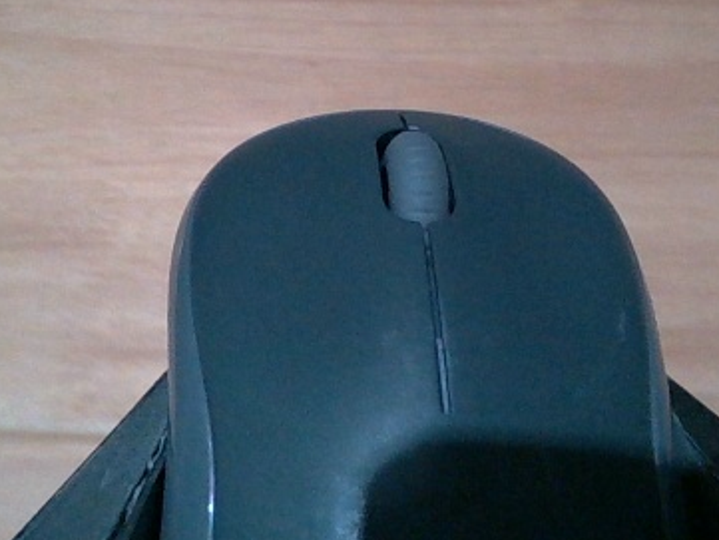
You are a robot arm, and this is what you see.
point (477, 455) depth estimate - 7.3 cm.
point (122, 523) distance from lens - 7.1 cm.
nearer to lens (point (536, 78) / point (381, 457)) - Point (381, 457).
